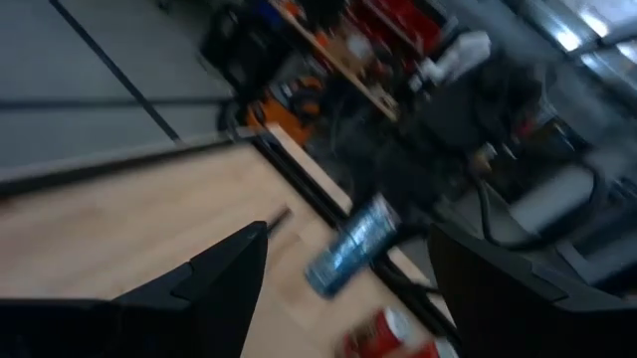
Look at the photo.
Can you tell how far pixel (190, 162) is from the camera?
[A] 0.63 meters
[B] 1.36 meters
A
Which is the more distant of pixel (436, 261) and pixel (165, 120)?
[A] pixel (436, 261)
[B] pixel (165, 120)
B
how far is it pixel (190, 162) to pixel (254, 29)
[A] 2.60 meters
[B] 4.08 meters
A
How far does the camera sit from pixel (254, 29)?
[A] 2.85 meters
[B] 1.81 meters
A
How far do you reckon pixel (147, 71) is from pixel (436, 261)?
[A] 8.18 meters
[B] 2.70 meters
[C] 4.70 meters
B
